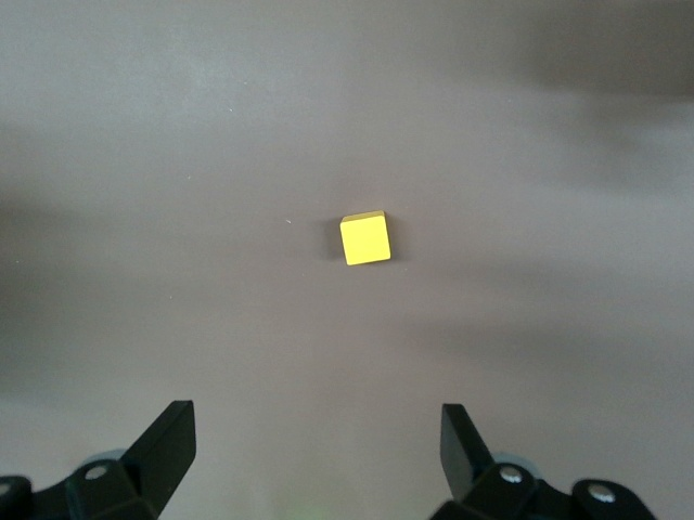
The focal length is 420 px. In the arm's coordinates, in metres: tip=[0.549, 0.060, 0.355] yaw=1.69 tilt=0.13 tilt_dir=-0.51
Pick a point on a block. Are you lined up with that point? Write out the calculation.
Block: pixel (364, 232)
Where the gripper would land: (357, 255)
Error right in the image ≈ 0.008 m
Error up in the image ≈ 0.026 m
Image right, in the arm's axes = (cos(yaw), sin(yaw)) = (cos(1.69), sin(1.69)) = (-0.119, 0.993)
Image up, in the arm's axes = (-sin(yaw), cos(yaw)) = (-0.993, -0.119)
Move = error right · image right + error up · image up = 0.008 · (-0.119, 0.993) + 0.026 · (-0.993, -0.119) = (-0.027, 0.005) m
Goal = tip + move = (0.549, 0.060) + (-0.027, 0.005) = (0.522, 0.065) m
Distance to move = √((-0.027)² + 0.005²) = 0.027 m
Lined up (within 0.02 m)? 0.027 ≥ 0.02, so no
